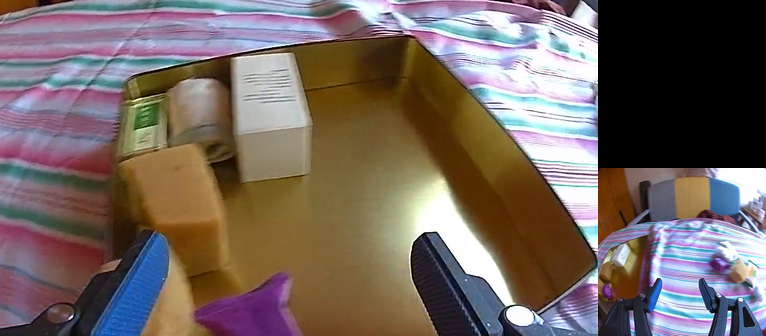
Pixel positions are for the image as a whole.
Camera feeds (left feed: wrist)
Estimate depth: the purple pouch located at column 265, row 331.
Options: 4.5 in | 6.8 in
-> 6.8 in
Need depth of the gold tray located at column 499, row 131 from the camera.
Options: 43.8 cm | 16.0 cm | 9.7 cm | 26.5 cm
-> 26.5 cm
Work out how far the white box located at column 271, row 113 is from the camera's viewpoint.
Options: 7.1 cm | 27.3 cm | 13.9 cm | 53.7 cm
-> 27.3 cm
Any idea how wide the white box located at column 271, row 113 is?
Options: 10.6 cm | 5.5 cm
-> 5.5 cm
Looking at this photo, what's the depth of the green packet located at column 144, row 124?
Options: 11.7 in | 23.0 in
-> 11.7 in
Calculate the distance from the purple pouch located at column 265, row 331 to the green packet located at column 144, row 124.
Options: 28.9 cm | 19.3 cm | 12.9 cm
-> 19.3 cm
